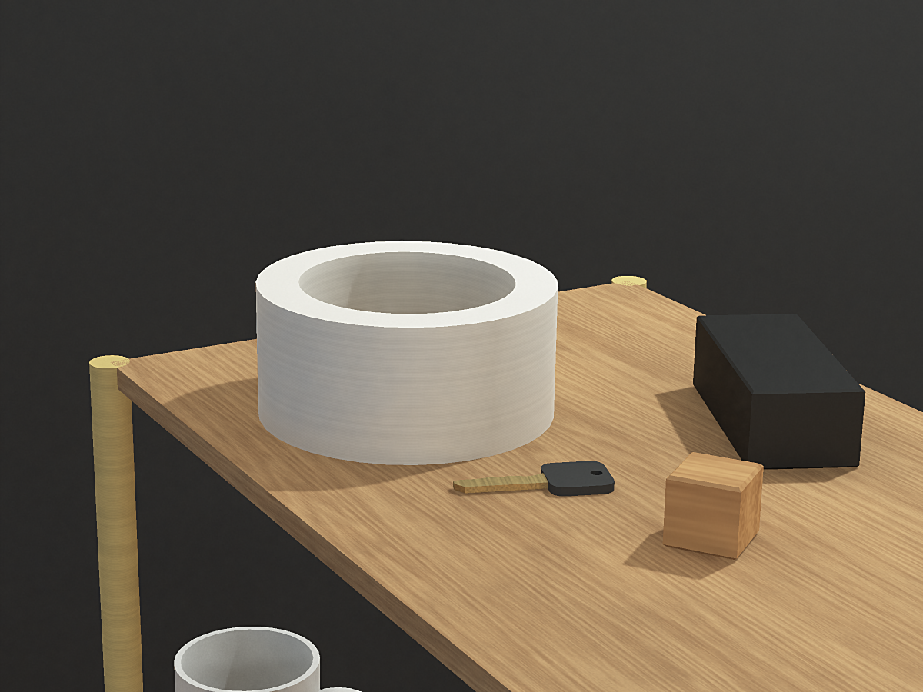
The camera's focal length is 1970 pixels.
Measured from the camera, pixel (322, 667) is 1.328 m away.
In this image, the depth of the key at (551, 479) is roughly 0.636 m.
The box at (778, 391) is at a depth of 0.646 m.
